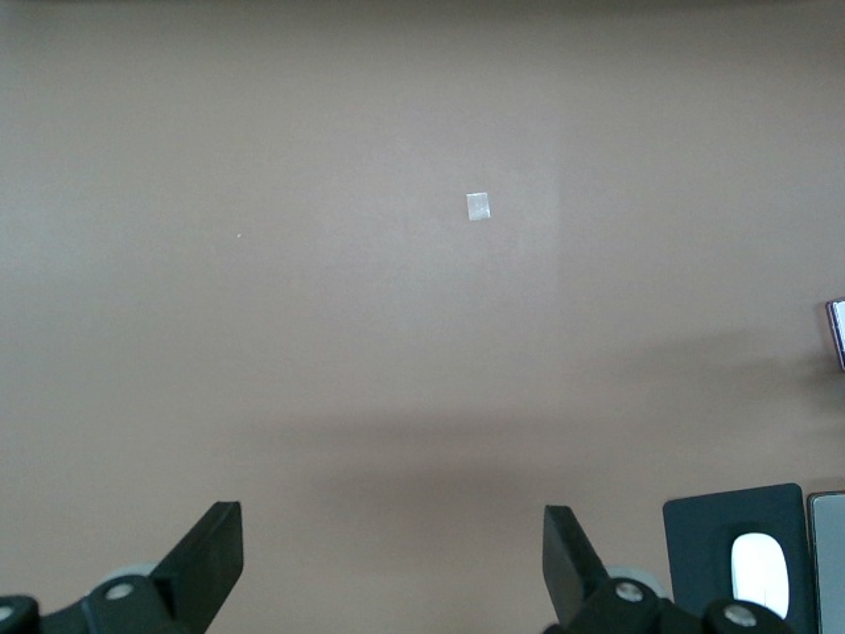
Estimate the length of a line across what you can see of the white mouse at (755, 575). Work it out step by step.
Actual size ≈ 6.1 cm
Endpoints: (732, 575), (787, 575)
Size in the image = 787 − 732 = 55 px
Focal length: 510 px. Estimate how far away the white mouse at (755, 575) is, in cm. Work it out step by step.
Depth = focal length × actual size ÷ size in the image = 510 × 6.1 ÷ 55 = 56.6 cm
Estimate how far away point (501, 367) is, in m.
0.594
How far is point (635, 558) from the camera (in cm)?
59.9
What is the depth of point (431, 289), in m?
0.592
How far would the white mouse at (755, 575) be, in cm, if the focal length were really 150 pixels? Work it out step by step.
Depth = focal length × actual size ÷ size in the image = 150 × 6.1 ÷ 55 = 16.6 cm
